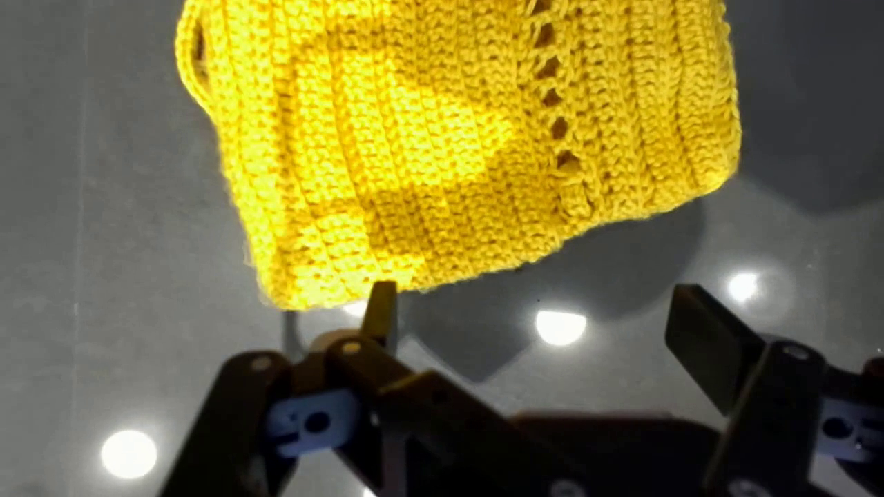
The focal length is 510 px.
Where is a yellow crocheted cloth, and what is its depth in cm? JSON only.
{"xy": [449, 130], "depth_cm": 26.2}
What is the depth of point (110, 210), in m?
0.276
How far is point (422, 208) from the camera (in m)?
0.268
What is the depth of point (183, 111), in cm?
26.9
